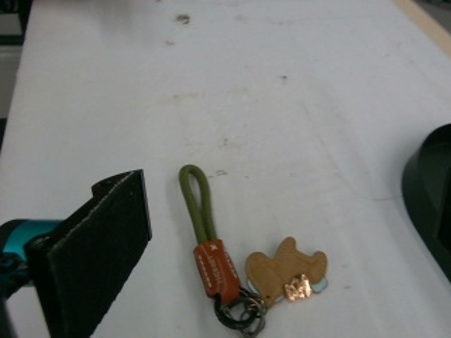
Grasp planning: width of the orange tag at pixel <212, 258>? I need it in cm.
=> The orange tag at pixel <212, 258>: about 2.0 cm.
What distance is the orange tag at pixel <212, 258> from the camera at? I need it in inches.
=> 7.7 in, roughly.
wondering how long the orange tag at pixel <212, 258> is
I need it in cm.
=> 4.0 cm or so.
